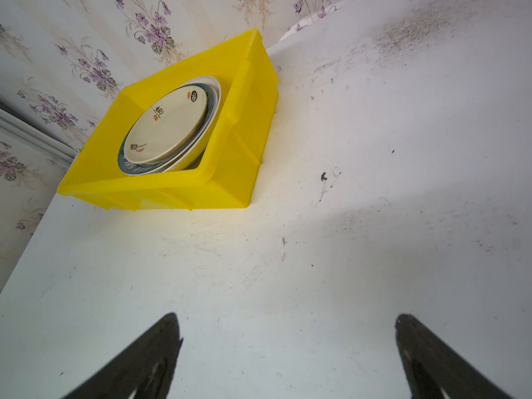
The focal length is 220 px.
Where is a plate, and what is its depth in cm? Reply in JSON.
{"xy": [160, 133], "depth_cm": 37.8}
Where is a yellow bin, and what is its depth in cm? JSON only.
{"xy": [218, 185], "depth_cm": 25.3}
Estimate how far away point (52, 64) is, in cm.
57.3
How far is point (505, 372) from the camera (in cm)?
14.9
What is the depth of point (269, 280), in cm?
25.1
